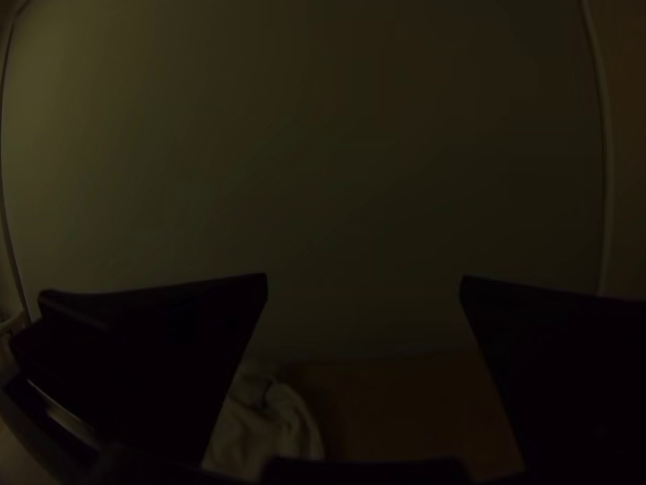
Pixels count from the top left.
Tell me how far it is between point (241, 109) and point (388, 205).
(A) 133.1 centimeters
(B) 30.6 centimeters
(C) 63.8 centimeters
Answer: B
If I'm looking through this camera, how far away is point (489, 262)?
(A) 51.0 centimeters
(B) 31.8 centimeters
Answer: A
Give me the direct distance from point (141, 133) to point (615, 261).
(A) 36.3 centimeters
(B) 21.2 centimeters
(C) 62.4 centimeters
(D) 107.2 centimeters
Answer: D
